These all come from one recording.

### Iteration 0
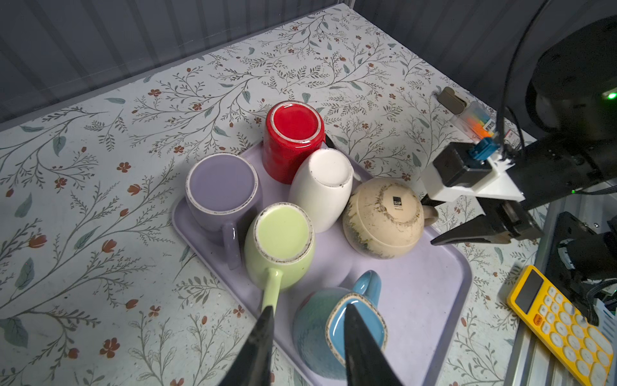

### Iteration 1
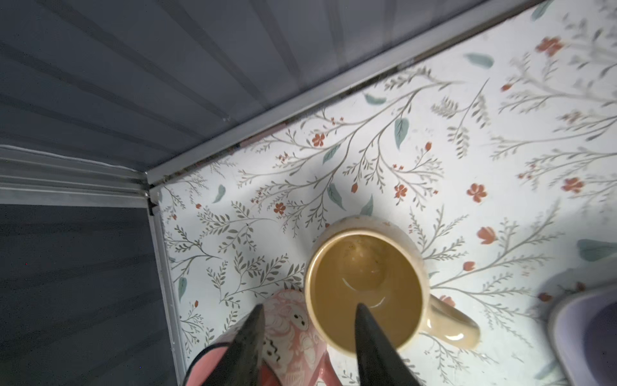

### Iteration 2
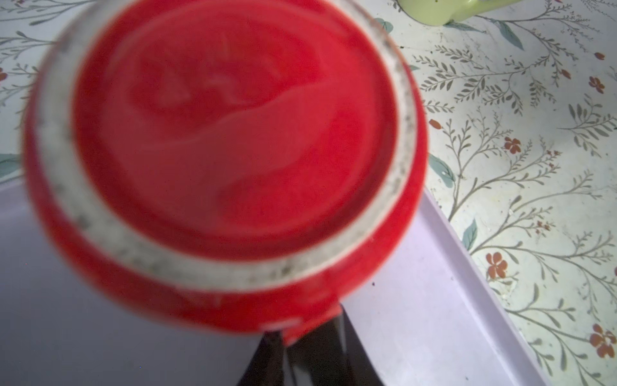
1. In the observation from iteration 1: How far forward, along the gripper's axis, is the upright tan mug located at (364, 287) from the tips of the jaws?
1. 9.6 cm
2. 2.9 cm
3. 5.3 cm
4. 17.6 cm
1
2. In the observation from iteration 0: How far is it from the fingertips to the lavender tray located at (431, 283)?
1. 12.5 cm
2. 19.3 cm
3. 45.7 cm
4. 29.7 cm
4
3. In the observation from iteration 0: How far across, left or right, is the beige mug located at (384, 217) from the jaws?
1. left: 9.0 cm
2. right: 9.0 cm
2
